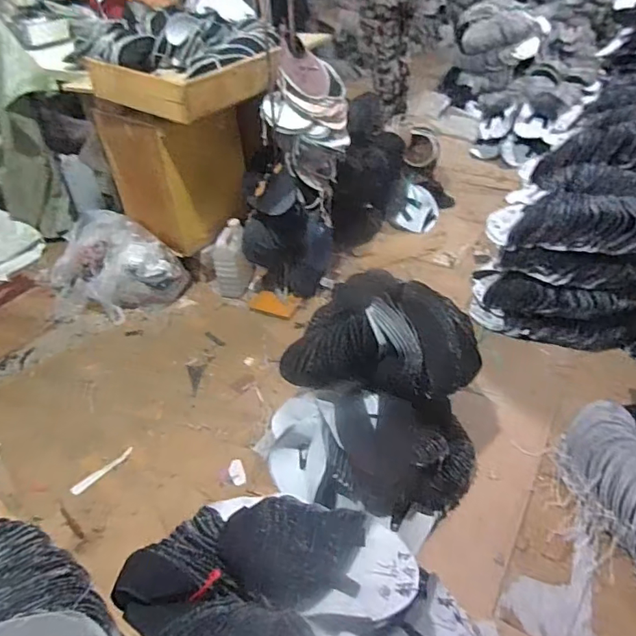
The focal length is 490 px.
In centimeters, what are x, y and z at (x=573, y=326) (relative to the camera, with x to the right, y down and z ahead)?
(81.2, 2.8, 156.5)

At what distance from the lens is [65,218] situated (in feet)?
7.031

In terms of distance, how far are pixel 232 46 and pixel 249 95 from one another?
0.548ft

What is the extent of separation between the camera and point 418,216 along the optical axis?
7.023ft

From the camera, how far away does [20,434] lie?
1370 mm

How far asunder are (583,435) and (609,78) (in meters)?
1.691

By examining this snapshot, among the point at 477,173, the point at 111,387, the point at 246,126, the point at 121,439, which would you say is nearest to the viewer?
the point at 121,439

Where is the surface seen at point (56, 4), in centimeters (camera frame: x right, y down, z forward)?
(-116.8, -140.0, 220.4)

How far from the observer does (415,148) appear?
219.3 cm

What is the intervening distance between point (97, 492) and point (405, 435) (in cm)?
79.9

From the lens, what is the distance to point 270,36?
1.532 m

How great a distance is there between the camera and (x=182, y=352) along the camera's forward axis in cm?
166.2

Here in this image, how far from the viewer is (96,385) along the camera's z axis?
1527mm

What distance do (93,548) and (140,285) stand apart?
0.930m

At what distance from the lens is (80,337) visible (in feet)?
5.611

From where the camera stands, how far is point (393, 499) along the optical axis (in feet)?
3.800

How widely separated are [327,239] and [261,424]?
73.8 centimetres

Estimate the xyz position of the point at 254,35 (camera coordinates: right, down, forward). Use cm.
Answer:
(-20.5, -91.3, 159.3)

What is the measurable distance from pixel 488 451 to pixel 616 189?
86.7 cm

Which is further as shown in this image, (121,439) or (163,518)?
(121,439)

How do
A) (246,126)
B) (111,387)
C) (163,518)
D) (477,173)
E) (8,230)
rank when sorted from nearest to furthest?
(163,518) < (111,387) < (246,126) < (8,230) < (477,173)

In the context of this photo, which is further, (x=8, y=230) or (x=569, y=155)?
(x=8, y=230)

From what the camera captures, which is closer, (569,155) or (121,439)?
(121,439)
